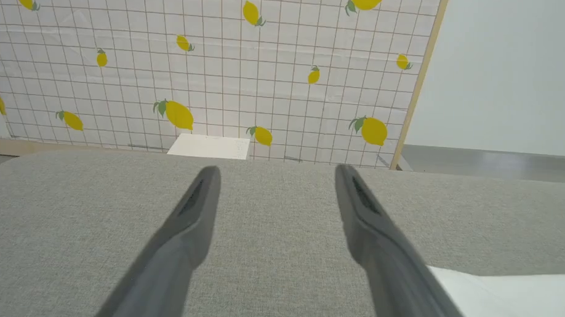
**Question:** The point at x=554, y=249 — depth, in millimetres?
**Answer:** 313

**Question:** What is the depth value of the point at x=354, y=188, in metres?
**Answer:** 0.108

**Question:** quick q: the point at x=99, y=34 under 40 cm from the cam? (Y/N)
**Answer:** N

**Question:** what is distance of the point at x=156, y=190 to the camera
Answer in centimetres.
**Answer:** 34.6

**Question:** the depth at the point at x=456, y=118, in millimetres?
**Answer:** 1106

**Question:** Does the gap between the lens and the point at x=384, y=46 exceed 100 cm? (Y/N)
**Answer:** N

